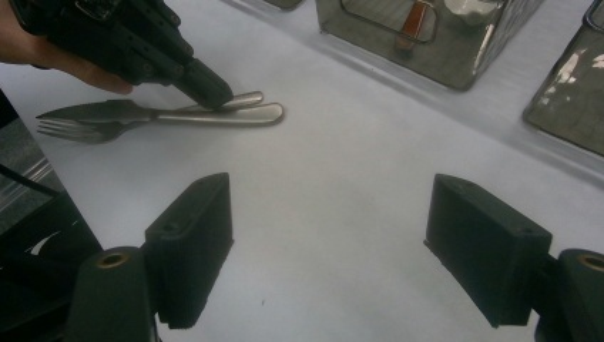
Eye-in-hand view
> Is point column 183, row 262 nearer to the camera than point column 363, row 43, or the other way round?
point column 183, row 262
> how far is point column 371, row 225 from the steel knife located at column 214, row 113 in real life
0.159 m
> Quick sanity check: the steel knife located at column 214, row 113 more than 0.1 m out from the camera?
yes
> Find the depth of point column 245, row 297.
0.191 m
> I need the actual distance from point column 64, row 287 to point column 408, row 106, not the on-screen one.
0.316 m
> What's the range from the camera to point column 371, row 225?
0.199 m
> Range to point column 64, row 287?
0.256 m
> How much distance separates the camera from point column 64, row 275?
0.261 m
